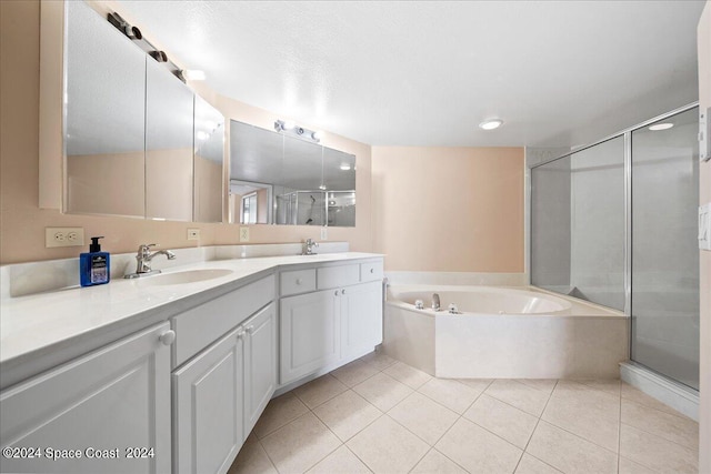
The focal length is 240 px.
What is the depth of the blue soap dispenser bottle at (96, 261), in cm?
89.9
